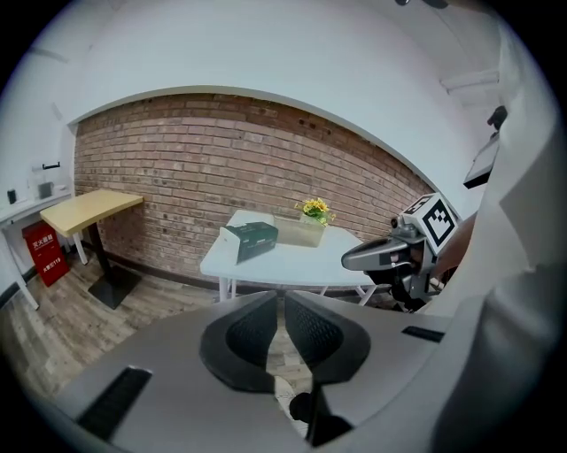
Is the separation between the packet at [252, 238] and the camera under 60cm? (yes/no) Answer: Yes
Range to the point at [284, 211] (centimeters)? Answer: Approx. 90.3cm
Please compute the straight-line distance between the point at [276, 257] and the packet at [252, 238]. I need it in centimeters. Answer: Approx. 11.8cm
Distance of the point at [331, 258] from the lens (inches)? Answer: Approx. 19.6in
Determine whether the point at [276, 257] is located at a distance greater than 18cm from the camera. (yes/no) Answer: Yes
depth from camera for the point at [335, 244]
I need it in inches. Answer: Approx. 25.3in
